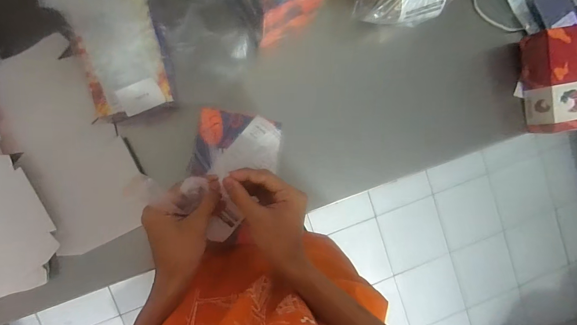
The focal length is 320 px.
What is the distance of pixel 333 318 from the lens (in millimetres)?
383

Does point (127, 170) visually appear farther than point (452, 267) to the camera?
No

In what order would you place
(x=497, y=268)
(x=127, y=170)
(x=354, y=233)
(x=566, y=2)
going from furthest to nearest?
(x=497, y=268)
(x=354, y=233)
(x=566, y=2)
(x=127, y=170)

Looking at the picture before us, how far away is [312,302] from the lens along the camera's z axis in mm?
383

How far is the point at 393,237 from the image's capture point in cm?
152.0

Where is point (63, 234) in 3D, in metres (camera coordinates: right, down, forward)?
(-0.359, 0.115, 0.484)

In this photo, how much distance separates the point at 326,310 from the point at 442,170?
1293 mm

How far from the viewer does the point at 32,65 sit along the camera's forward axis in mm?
475

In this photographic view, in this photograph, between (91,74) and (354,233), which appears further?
(354,233)

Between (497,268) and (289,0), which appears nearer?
(289,0)

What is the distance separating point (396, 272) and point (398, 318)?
0.23m

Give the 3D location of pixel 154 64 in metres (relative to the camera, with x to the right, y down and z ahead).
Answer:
(-0.199, -0.145, 0.466)

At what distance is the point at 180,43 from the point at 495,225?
1624mm

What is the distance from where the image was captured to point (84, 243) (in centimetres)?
50.1

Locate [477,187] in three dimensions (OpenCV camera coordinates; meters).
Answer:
(0.869, 0.117, 1.539)

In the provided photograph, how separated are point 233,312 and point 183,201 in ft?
0.43

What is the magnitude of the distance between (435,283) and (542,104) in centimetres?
122.9

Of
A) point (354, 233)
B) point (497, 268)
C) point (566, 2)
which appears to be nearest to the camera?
point (566, 2)

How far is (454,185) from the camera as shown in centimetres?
150.8

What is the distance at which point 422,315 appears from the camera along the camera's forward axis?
1.56 meters

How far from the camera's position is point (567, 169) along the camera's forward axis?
5.041 feet

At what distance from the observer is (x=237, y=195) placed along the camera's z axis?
36.0cm

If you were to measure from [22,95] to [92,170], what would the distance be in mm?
151
